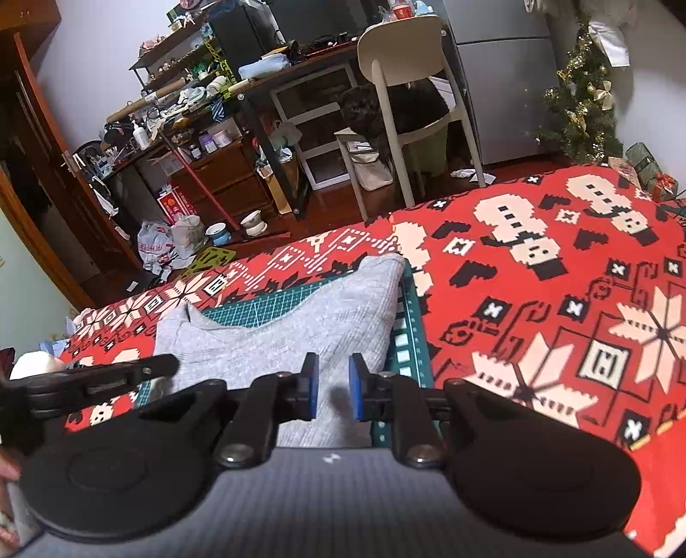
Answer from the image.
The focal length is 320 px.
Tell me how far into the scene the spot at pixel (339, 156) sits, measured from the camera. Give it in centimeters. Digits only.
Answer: 172
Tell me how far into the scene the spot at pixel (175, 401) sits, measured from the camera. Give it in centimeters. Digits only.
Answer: 7
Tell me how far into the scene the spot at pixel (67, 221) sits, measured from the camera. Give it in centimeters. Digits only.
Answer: 206
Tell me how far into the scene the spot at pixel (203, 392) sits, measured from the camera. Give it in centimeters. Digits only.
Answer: 8
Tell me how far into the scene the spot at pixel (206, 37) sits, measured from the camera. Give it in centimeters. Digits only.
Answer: 127
